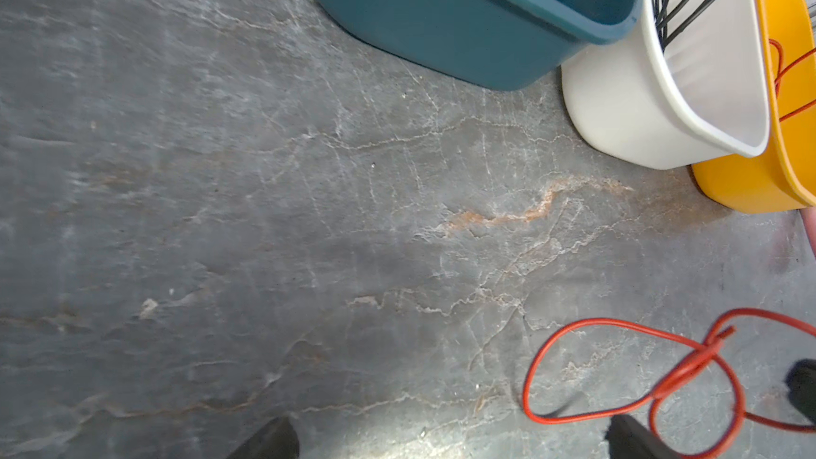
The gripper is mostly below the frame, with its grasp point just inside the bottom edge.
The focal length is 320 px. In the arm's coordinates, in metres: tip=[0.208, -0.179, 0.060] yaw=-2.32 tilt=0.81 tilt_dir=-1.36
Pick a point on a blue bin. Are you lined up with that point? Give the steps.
Blue bin: pixel (491, 30)
Spot straight below the gripper: (381, 401)
Offset right in the image ≈ 0.023 m
Offset up in the image ≈ 0.140 m
Image right, in the arm's axes = (cos(yaw), sin(yaw)) = (cos(-2.32), sin(-2.32)) = (-0.681, -0.732)
Image up, in the arm's axes = (-sin(yaw), cos(yaw)) = (0.732, -0.681)
Move = offset right · image right + offset up · image up = 0.023 · (-0.681, -0.732) + 0.140 · (0.732, -0.681) = (0.087, -0.112) m
New position = tip + move = (0.208, -0.179) + (0.087, -0.112) = (0.295, -0.291) m
Length of the move = √(0.087² + (-0.112)²) = 0.142 m
Lined up (within 0.02 m)? 0.142 ≥ 0.02, so no
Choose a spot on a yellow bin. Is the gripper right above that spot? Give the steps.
Yellow bin: pixel (783, 180)
Spot straight below the gripper: (381, 401)
Offset right in the image ≈ 0.303 m
Offset up in the image ≈ 0.131 m
Image right, in the arm's axes = (cos(yaw), sin(yaw)) = (cos(-2.32), sin(-2.32)) = (-0.681, -0.732)
Image up, in the arm's axes = (-sin(yaw), cos(yaw)) = (0.732, -0.681)
Move = offset right · image right + offset up · image up = 0.303 · (-0.681, -0.732) + 0.131 · (0.732, -0.681) = (-0.110, -0.311) m
New position = tip + move = (0.208, -0.179) + (-0.110, -0.311) = (0.098, -0.490) m
Length of the move = √((-0.110)² + (-0.311)²) = 0.330 m
Lined up (within 0.02 m)? 0.330 ≥ 0.02, so no
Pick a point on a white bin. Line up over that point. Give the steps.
White bin: pixel (676, 109)
Spot straight below the gripper: (381, 401)
Offset right in the image ≈ 0.127 m
Offset up in the image ≈ 0.131 m
Image right, in the arm's axes = (cos(yaw), sin(yaw)) = (cos(-2.32), sin(-2.32)) = (-0.681, -0.732)
Image up, in the arm's axes = (-sin(yaw), cos(yaw)) = (0.732, -0.681)
Move = offset right · image right + offset up · image up = 0.127 · (-0.681, -0.732) + 0.131 · (0.732, -0.681) = (0.009, -0.182) m
New position = tip + move = (0.208, -0.179) + (0.009, -0.182) = (0.217, -0.361) m
Length of the move = √(0.009² + (-0.182)²) = 0.182 m
Lined up before the move (within 0.02 m)? 0.182 ≥ 0.02, so no
